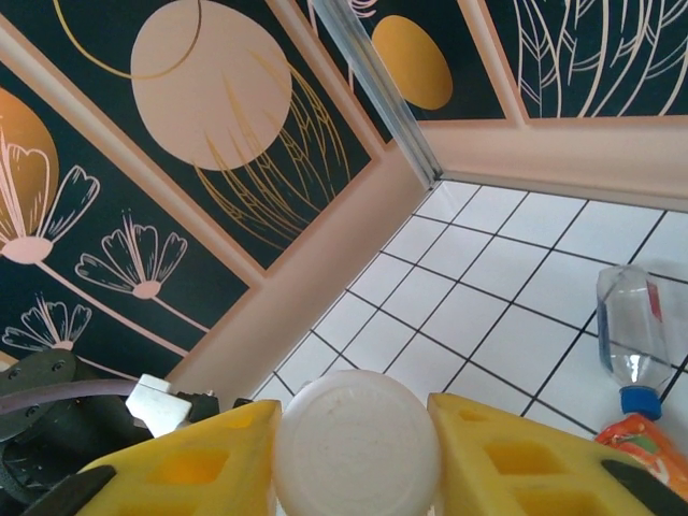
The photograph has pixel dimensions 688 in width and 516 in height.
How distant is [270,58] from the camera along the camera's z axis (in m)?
0.704

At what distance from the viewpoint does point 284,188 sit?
30.59 inches

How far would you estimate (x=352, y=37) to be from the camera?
29.22 inches

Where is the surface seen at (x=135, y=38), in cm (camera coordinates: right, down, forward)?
(-29.6, -31.9, 59.9)

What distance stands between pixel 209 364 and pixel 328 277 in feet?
0.905

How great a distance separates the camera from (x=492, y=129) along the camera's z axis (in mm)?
709

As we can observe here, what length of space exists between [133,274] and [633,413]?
680 mm

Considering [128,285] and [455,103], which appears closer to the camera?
[128,285]

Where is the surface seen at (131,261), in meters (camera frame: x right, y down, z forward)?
(-0.337, -0.001, 0.672)

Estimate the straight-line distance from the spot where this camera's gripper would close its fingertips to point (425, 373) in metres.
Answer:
0.517

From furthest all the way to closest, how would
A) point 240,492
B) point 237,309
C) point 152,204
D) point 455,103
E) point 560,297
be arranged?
point 237,309, point 455,103, point 152,204, point 560,297, point 240,492

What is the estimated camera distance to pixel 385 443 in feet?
0.250

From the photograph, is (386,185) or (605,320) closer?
(605,320)

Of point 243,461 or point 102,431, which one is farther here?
point 102,431

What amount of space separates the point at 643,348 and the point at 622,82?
30.7 cm

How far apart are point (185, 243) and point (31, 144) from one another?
0.247 m

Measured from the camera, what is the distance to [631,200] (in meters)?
0.575

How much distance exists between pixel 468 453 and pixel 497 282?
58.7 cm

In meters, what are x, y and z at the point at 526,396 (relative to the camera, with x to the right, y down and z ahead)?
(0.210, 0.154, 0.485)

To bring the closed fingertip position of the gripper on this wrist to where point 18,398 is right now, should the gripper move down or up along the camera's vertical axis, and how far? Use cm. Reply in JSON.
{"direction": "down", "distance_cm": 3.3}

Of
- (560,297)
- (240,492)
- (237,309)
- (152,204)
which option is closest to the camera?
(240,492)

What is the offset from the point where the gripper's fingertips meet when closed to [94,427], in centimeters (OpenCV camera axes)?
(-13.7, 5.4, 13.4)

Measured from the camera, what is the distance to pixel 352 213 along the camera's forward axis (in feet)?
2.825

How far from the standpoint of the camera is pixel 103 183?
2.049 ft

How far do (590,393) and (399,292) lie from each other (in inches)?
13.04

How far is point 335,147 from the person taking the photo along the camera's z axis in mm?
808

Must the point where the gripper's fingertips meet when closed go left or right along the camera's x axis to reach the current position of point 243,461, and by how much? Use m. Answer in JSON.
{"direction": "left", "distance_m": 0.018}
